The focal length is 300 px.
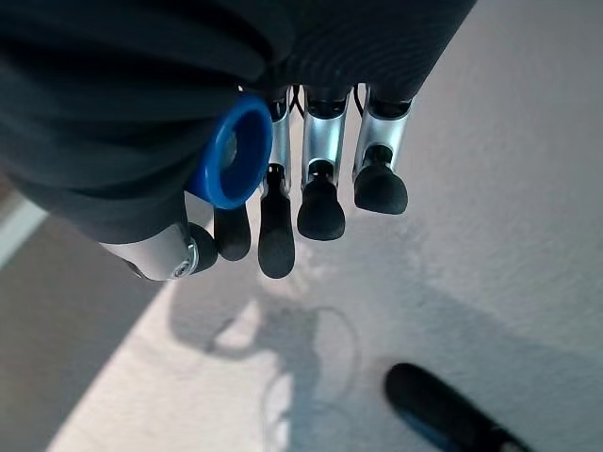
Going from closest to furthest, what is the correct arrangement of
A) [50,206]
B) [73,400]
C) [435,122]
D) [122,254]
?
1. [50,206]
2. [122,254]
3. [73,400]
4. [435,122]

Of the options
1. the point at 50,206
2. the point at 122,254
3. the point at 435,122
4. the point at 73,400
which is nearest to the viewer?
the point at 50,206

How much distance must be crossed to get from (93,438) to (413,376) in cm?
43.1

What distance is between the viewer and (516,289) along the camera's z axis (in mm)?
442

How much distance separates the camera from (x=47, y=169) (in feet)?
0.17

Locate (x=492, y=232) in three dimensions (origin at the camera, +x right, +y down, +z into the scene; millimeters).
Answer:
(326, -12, 472)

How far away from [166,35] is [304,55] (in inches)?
1.55

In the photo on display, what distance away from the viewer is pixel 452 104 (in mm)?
559

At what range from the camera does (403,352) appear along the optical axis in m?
0.42

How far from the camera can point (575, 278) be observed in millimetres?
443

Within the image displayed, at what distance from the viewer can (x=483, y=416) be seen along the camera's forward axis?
39.2cm

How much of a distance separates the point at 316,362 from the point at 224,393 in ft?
0.42

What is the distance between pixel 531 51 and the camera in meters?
0.59

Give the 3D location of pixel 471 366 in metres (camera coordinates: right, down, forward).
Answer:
(0.257, 0.176, 0.414)

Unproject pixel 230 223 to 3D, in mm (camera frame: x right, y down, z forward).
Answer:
(-25, -7, 131)

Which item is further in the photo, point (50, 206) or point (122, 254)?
point (122, 254)

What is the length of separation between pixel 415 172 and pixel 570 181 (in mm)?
252

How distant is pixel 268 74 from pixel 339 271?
398mm

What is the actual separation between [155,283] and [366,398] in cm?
34.2

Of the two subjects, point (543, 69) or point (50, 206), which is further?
point (543, 69)

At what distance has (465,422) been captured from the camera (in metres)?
0.39

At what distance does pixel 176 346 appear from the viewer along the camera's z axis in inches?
16.40

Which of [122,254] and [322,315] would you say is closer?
[122,254]
